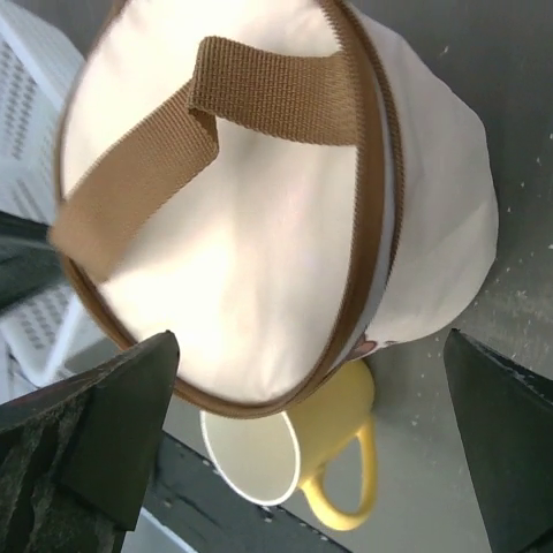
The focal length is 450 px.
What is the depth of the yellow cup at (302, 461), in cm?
28.6
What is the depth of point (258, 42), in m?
0.14
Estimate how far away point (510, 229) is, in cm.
25.8
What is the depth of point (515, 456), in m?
0.10
